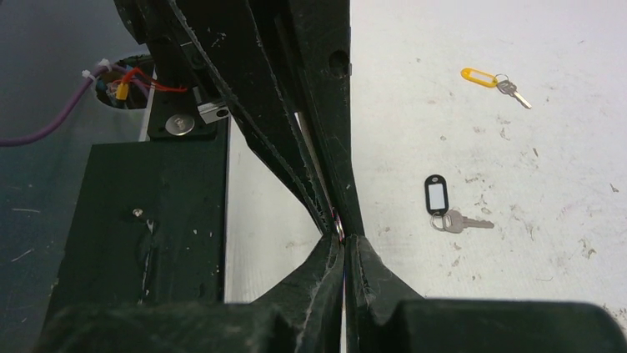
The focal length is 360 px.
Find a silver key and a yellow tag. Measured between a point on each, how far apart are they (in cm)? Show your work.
Silver key: pixel (507, 87), depth: about 47.4 cm
Yellow tag: pixel (482, 78), depth: about 47.8 cm
Gap across the image: about 3.4 cm
Depth gap = 47.8 - 47.4 = 0.4 cm
Straight-line distance = sqrt(gap across the image^2 + depth gap^2) = sqrt(3.4^2 + 0.4^2) = 3.4 cm
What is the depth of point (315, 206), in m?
0.147
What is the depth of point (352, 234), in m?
0.149
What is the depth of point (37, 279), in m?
0.300
